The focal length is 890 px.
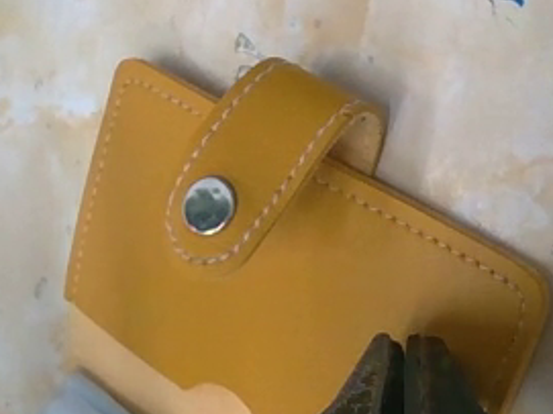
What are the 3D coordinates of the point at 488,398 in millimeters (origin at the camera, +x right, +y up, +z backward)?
(35, -32, -141)

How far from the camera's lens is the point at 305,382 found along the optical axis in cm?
16.7

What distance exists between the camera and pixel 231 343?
0.583 ft

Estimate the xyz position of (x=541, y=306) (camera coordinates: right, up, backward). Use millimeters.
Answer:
(42, -16, -135)

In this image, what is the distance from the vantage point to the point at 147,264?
190mm

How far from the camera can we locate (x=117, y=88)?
0.191 meters

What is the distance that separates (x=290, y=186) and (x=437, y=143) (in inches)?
1.06

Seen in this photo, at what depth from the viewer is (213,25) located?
0.601ft

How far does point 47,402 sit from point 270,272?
0.092 meters

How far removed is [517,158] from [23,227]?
13.8 cm

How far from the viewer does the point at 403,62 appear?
0.501 ft

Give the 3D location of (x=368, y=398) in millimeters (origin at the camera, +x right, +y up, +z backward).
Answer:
(12, -24, -109)

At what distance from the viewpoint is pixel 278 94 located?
5.85 inches

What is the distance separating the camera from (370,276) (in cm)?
15.5

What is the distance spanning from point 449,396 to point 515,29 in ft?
0.202

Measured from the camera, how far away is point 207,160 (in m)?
0.150

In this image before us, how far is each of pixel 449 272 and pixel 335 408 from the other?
0.044 m

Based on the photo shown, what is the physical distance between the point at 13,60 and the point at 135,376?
84 mm
